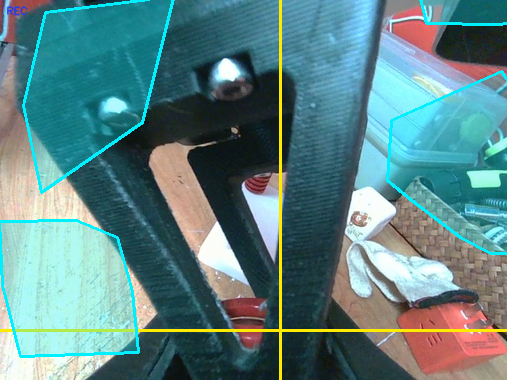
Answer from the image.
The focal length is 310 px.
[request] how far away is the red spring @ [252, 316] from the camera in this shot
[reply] ~95 millimetres
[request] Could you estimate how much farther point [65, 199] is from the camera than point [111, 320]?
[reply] ~74 millimetres
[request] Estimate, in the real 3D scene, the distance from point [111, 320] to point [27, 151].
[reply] ~235 millimetres
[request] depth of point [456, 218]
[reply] ~412 millimetres
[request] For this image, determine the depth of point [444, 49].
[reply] ~88 millimetres
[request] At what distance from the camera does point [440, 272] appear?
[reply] ~363 millimetres
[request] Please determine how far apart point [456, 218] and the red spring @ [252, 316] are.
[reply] ~422 millimetres
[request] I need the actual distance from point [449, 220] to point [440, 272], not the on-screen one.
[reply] ~92 millimetres
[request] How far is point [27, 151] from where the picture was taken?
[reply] ~355 millimetres
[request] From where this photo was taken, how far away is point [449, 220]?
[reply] ~419 millimetres
